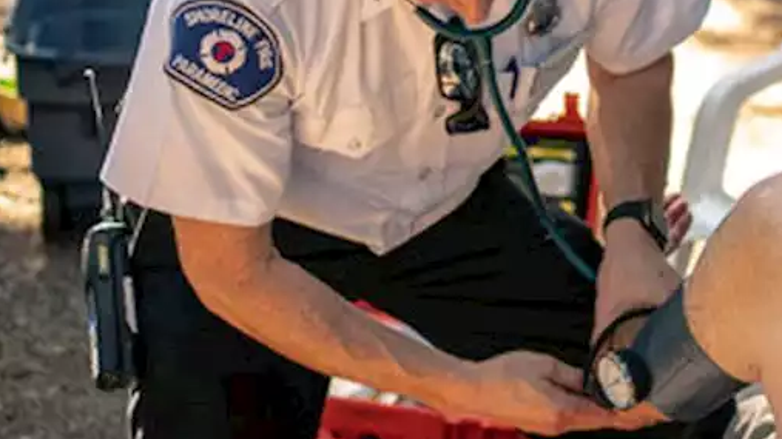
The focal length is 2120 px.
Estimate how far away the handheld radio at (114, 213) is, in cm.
254.7
